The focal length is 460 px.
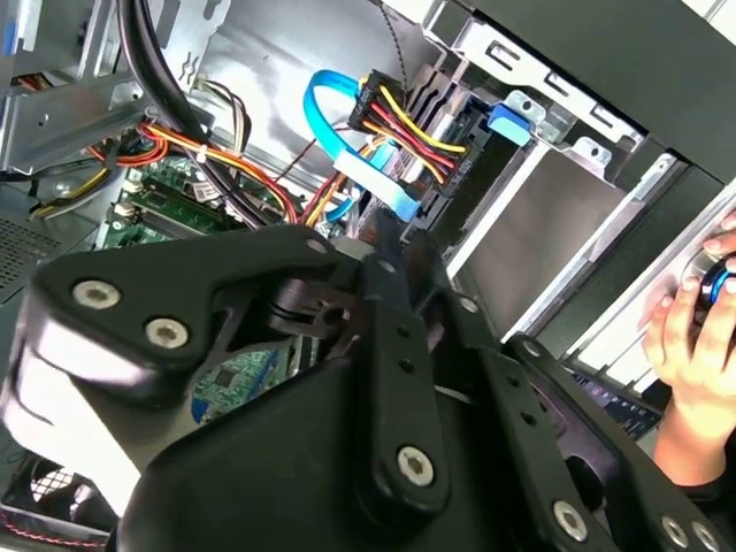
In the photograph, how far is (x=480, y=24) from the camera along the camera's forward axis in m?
0.150

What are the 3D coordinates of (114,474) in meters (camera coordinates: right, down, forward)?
(-0.036, 0.028, 0.064)

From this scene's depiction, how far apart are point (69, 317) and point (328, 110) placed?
286mm

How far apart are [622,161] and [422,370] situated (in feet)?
0.469

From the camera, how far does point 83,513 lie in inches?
12.36

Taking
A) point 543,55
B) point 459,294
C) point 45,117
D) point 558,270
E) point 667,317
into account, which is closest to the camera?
point 459,294

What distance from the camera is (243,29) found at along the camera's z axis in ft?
0.972

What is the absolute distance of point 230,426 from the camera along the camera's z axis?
6.7 centimetres

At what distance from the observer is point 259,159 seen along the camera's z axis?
0.338 metres

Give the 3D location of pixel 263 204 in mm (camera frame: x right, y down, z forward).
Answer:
(-75, -50, 331)

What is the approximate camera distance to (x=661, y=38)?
0.490 feet

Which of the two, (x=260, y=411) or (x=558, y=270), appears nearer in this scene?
(x=260, y=411)

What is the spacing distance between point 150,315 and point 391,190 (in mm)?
101

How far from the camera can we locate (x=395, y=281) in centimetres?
11.5

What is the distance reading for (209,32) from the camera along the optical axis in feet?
0.803

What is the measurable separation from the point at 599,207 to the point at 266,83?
8.97 inches

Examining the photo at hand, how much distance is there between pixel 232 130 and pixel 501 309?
8.72 inches

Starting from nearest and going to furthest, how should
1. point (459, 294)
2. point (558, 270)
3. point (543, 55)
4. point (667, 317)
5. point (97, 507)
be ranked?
point (459, 294) → point (543, 55) → point (558, 270) → point (97, 507) → point (667, 317)

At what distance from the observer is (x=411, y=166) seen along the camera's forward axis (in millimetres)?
202

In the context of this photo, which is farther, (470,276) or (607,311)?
(470,276)

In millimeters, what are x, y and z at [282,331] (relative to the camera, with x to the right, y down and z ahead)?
(-21, 14, 112)

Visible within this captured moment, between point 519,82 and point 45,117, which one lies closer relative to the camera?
point 519,82

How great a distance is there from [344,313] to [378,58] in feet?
0.802
